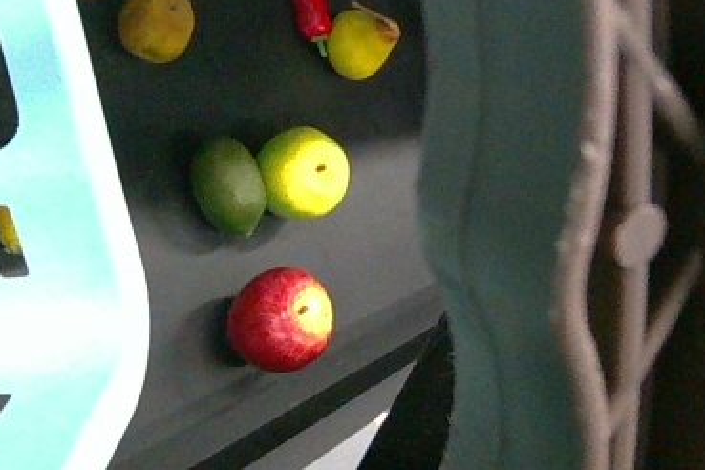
In reality, the small yellow pear-shaped fruit @ (362, 41) is 57 millimeters wide.
The small yellow pear-shaped fruit @ (362, 41) sits 727 millimeters from the camera.
Between the teal basket and the red chilli, the object deeper in the scene is the red chilli.
The distance separating the small yellow pear-shaped fruit @ (362, 41) and the teal basket @ (31, 342) is roughly 536 millimeters.
